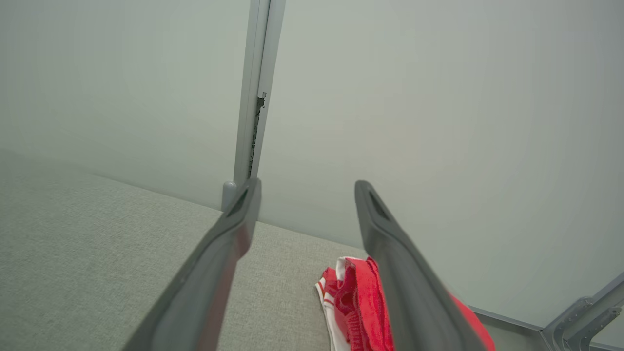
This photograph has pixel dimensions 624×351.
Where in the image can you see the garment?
(359,305)

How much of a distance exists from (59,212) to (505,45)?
0.76 metres

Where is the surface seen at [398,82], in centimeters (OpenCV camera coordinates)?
(17.9, -18.2, 49.0)

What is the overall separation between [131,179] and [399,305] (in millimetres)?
819

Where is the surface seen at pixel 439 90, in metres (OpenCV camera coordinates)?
(0.265, -0.164, 0.487)

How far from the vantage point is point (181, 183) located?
2.182 ft

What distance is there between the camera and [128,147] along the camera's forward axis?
0.63 metres

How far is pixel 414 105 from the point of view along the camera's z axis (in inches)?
19.89

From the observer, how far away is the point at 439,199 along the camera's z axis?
1.957 feet

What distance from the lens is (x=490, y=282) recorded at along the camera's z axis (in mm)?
695

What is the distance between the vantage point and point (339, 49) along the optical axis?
1.564 ft

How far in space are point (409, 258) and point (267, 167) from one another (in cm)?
56.9

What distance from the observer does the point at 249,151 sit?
0.60 m

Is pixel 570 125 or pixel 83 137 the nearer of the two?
pixel 570 125

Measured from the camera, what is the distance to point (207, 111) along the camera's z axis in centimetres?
56.6

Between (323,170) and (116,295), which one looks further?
(323,170)

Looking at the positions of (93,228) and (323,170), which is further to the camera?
(323,170)

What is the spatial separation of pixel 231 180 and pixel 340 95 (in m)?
0.36
